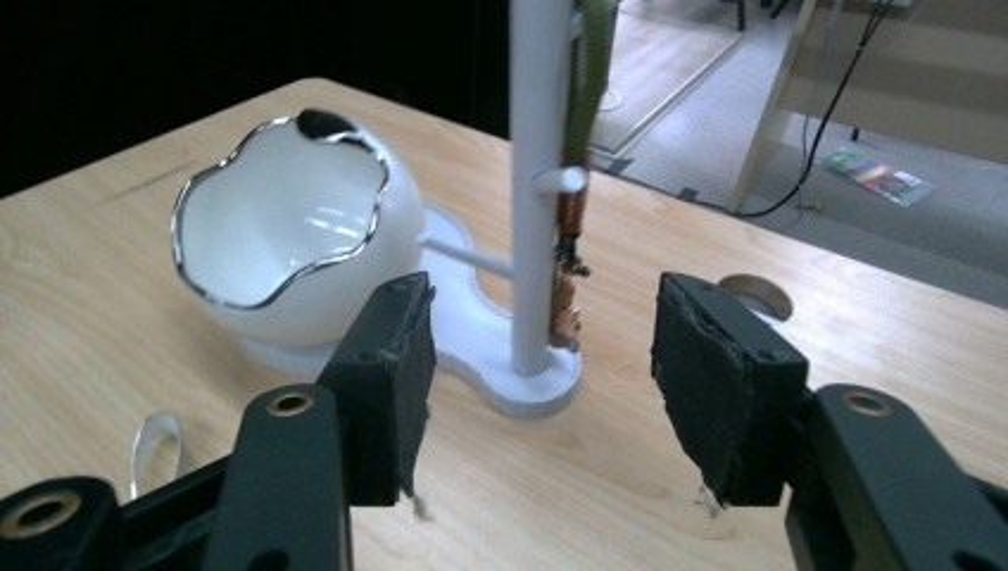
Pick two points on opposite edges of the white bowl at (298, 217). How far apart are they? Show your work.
True size ~ 12.1 cm
Edges: (209, 312), (386, 146)
Size in pixels = sqrt((386 - 209)**2 + (312 - 146)**2) = 243 px
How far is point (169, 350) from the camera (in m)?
0.314
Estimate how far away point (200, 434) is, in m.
0.273
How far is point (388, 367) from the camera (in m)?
0.071
